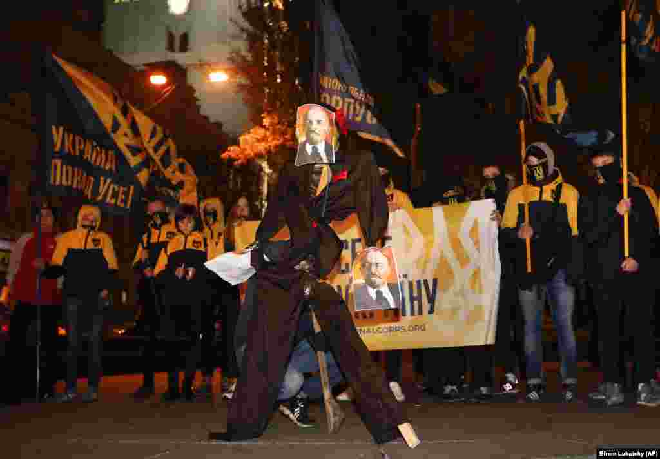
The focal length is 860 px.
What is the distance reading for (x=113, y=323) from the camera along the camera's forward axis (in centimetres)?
2905

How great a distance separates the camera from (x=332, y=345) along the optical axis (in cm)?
526

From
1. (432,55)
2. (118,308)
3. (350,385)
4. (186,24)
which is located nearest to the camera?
(350,385)

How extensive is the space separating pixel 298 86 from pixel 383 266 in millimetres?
22343

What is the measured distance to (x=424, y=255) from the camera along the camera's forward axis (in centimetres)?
885

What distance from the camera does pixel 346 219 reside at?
580 cm

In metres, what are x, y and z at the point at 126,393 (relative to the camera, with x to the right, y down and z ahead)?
(-2.47, 1.99, 10.41)

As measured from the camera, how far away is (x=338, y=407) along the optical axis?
589cm

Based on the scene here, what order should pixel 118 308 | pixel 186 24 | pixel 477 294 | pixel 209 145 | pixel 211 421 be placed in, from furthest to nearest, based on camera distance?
pixel 186 24, pixel 209 145, pixel 118 308, pixel 477 294, pixel 211 421

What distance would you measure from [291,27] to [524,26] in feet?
66.1

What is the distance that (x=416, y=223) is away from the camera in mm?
8898

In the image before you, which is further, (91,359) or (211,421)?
(91,359)

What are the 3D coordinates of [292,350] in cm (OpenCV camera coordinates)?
(-24, 77, 548)

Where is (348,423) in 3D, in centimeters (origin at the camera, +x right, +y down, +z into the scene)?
(15, 154, 685)

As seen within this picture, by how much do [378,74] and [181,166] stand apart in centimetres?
910

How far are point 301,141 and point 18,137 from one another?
2520cm

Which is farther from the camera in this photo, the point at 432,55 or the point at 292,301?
the point at 432,55

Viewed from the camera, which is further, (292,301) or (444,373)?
(444,373)

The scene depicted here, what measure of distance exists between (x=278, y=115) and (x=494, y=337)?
20.5 m

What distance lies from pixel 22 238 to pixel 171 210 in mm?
1731

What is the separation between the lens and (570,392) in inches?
321

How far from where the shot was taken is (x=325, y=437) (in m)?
5.98

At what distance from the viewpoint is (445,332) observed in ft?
28.3
